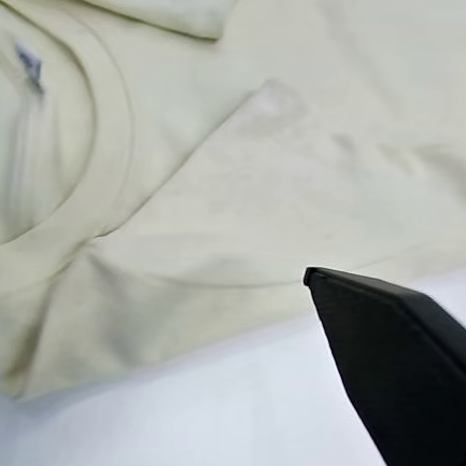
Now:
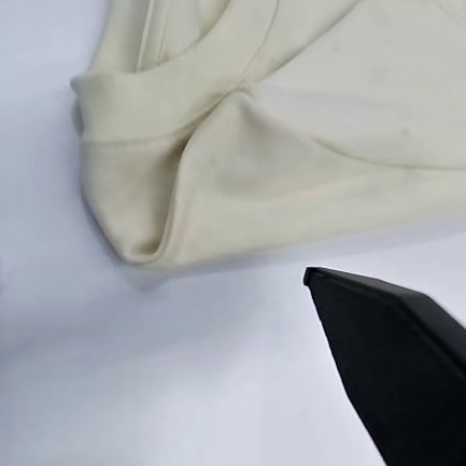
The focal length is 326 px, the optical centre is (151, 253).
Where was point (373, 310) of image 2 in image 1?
on the gripper
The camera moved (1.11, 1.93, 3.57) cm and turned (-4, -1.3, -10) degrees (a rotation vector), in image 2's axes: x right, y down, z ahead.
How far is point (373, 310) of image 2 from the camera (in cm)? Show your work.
Same point in image 1: it moves with the camera, so can't triangulate
Depth by eye ≈ 6.9 cm
